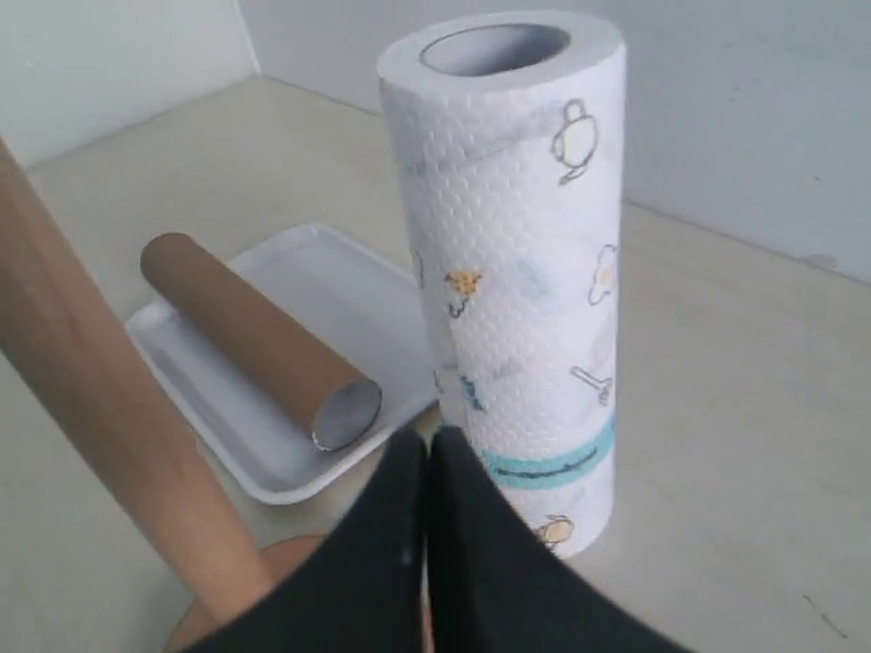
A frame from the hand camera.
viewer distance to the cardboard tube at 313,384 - 39.9 centimeters
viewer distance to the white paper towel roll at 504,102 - 19.9 centimeters
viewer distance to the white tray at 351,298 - 53.8 centimeters
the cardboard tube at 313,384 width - 4.7 centimeters
